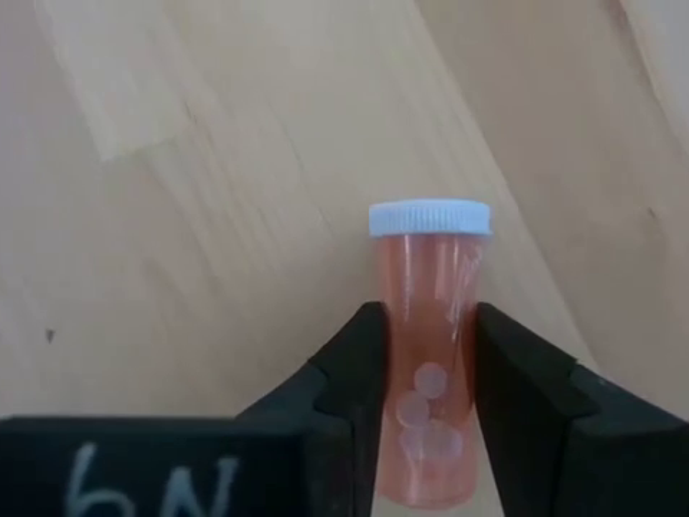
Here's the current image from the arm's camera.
Of point (402, 366) and point (243, 111), the camera is farther from point (243, 111).
The segment joining point (402, 366) and point (547, 270) has a length of 4.8 centimetres.
As for point (335, 408) and point (547, 270), the farther away is point (547, 270).
Point (346, 371) and point (470, 42) sit about 9.6 centimetres from each other.
The camera is separated from point (470, 42) by 12.2 centimetres.
